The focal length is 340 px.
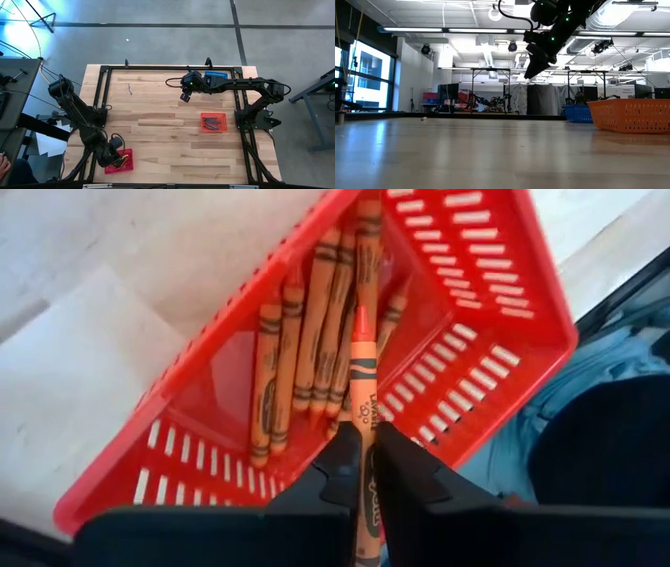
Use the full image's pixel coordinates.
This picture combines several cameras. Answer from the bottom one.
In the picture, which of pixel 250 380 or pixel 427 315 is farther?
pixel 427 315

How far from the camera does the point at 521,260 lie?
0.377 feet

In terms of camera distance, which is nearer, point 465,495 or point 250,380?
point 465,495

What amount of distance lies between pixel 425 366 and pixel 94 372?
14.7 cm

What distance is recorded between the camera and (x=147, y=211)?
0.367ft

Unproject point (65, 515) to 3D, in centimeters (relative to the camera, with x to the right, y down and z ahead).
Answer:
(-7.5, 3.7, 9.2)

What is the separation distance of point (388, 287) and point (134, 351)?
111 millimetres

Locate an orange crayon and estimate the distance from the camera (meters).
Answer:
(363,414), 0.096 meters

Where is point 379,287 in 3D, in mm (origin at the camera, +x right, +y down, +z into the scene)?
(20, -43, 156)

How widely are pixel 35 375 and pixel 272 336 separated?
86 mm

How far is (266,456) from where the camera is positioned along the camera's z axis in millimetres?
167

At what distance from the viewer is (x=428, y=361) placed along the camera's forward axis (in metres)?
0.178

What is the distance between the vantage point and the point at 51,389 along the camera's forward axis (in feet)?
0.409

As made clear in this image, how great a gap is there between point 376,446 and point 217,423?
94mm

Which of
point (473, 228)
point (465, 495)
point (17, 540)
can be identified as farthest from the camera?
point (17, 540)

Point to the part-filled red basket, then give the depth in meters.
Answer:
(492, 294), 0.141 meters

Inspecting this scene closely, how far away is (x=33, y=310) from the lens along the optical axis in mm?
112

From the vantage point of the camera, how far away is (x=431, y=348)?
180mm

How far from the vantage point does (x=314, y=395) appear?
16.3cm
